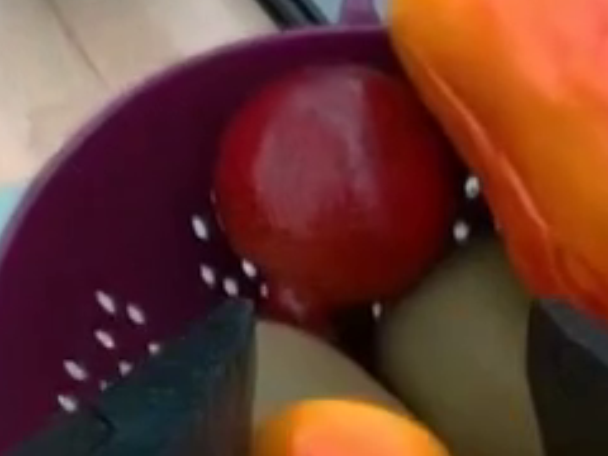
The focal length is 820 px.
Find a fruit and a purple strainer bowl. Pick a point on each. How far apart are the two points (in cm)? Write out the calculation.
Fruit: pixel (338, 176), depth ≈ 15.0 cm
Purple strainer bowl: pixel (112, 272), depth ≈ 15.7 cm
Difference across the image ≈ 4.6 cm
Depth difference = 15.7 − 15.0 = 0.7 cm
Total distance = √(difference across the image² + depth difference²) = √(4.6² + 0.7²) = 4.7 cm
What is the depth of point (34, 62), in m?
0.46
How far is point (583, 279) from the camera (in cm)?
12.6
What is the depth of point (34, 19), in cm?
48.3
